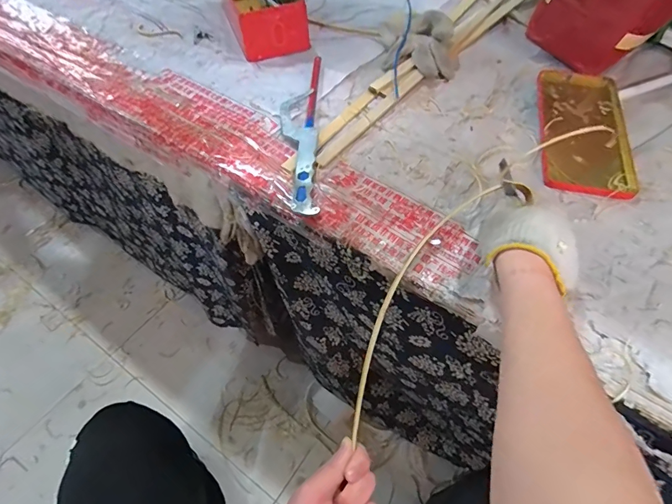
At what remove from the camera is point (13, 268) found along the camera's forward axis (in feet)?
4.125

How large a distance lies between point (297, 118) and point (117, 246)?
994 millimetres

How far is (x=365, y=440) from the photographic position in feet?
3.266

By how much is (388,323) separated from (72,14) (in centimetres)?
81.4

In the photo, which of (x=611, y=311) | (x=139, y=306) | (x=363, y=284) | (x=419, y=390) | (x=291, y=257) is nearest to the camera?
(x=611, y=311)

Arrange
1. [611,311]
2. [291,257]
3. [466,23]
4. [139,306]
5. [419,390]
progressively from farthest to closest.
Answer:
[139,306], [466,23], [419,390], [291,257], [611,311]

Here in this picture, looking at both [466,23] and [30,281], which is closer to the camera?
[466,23]

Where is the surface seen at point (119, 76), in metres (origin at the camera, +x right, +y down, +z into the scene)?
(-0.337, -0.274, 0.631)

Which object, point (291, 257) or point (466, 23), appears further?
point (466, 23)

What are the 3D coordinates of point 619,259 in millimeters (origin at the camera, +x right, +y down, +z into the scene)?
(312, 8, 446)

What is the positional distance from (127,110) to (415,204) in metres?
0.434

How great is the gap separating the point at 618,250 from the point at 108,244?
1.359 metres

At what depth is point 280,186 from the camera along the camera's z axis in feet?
1.641

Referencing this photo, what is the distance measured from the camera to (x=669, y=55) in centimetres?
70.9

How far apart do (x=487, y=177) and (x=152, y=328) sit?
101.4 cm

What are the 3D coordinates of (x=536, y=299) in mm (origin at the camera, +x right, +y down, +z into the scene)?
(145, 35, 292)

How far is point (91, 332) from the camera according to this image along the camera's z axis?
1153mm

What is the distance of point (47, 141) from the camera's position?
0.957 m

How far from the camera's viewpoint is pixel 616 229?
1.545ft

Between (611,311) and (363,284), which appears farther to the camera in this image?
(363,284)

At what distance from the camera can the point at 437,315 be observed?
44.8 cm

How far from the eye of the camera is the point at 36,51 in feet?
2.149

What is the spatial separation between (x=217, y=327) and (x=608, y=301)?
974 millimetres
